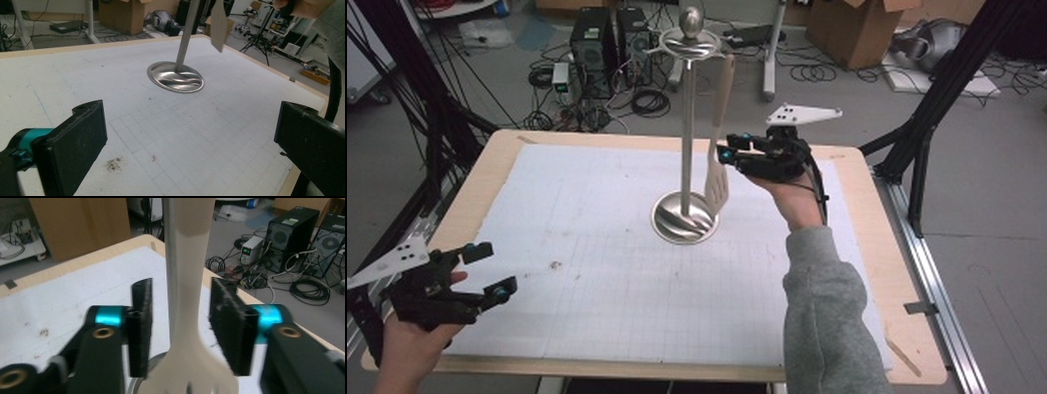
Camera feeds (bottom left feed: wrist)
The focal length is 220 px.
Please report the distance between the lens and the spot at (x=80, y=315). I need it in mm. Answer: 440 mm
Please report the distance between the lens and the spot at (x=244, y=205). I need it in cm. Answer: 259.0 cm
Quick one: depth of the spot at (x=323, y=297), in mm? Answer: 1401 mm
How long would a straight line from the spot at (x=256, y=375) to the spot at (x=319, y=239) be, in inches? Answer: 55.3 in
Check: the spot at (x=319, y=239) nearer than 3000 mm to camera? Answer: yes
